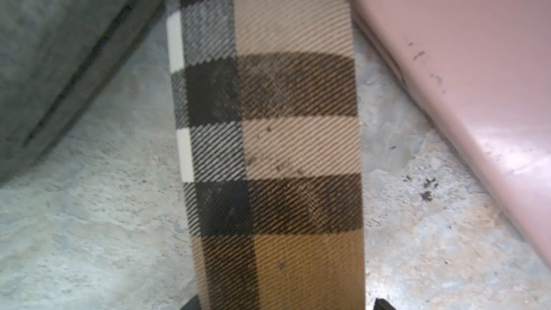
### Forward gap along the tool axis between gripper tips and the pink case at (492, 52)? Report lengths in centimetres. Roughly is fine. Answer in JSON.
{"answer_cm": 3}

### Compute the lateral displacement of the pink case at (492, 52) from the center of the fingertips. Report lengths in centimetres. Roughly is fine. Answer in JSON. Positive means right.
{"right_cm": 8}

